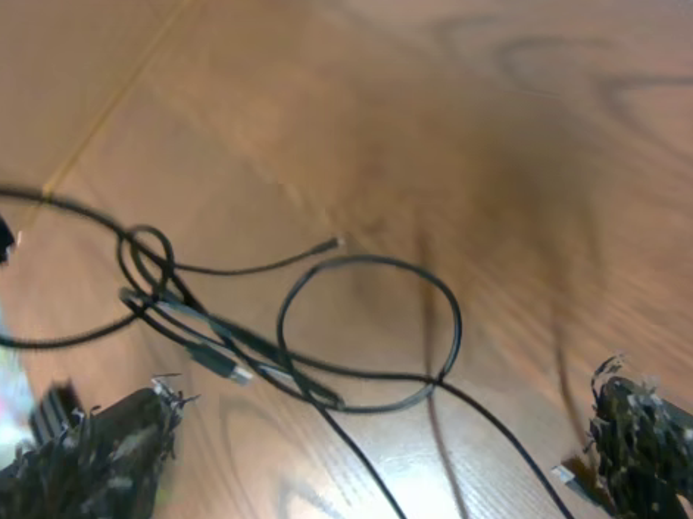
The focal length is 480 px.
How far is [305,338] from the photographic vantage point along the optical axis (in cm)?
48.4

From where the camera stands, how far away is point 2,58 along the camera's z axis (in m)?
0.728

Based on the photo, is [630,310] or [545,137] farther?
[545,137]

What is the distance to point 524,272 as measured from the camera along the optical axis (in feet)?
1.286

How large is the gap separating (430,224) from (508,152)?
97 millimetres

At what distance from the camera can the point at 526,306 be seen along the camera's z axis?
0.383 m

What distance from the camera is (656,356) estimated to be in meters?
0.326

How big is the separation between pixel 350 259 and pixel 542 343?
0.201m

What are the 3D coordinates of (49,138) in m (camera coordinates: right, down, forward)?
(-0.501, -0.204, 0.823)

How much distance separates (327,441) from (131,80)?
72.3 centimetres

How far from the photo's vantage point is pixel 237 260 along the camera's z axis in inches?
22.41

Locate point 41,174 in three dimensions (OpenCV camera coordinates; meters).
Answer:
(-0.526, -0.148, 0.845)

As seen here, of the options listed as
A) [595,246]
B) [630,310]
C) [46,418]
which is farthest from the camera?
[46,418]

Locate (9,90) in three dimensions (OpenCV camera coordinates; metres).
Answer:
(-0.519, -0.261, 0.754)

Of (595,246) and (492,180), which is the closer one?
(595,246)

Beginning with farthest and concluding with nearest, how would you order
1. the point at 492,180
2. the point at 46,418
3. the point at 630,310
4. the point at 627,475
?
the point at 46,418 → the point at 492,180 → the point at 630,310 → the point at 627,475

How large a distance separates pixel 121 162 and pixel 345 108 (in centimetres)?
41.8

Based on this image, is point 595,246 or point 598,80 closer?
point 595,246

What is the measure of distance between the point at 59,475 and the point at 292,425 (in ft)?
1.372

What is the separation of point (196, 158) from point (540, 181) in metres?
0.468

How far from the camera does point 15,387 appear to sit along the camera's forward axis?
3.394 ft

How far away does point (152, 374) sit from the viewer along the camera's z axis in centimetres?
58.3

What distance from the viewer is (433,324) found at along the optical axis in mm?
419
